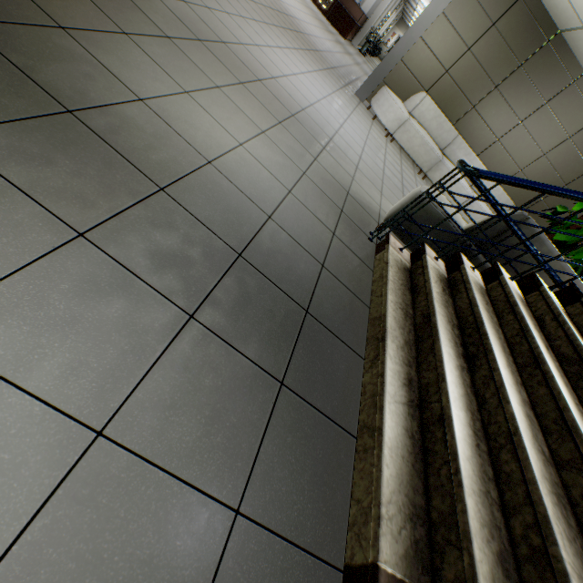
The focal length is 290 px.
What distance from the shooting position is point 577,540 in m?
1.22

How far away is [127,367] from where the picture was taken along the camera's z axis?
0.96 metres

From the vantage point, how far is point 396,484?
122cm

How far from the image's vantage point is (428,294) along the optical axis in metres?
2.20

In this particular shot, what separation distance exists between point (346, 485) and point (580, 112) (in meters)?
9.15

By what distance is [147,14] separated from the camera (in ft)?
7.61

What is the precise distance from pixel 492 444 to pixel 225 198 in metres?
1.99

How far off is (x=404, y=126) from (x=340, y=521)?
750cm

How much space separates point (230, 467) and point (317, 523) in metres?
0.42

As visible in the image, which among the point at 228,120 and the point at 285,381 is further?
the point at 228,120

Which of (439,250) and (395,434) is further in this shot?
(439,250)

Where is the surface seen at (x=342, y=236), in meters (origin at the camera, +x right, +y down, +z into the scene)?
(0.44, -0.48, 2.54)

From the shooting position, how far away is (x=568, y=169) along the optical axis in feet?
22.8

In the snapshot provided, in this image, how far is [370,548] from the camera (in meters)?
1.03

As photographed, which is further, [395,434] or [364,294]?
[364,294]

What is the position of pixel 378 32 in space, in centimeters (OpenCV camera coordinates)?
(602, -1792, 2016)

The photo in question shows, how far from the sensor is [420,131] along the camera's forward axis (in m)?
6.57

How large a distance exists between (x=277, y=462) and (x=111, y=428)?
602 millimetres

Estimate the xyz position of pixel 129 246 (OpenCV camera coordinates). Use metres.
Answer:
(-0.66, -0.18, 1.19)

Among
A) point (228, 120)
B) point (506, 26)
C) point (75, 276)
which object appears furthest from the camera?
point (506, 26)

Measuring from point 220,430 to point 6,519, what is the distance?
1.81 feet

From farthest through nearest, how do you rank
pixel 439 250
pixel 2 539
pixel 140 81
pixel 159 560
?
pixel 439 250
pixel 140 81
pixel 159 560
pixel 2 539

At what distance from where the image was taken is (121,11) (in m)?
2.09
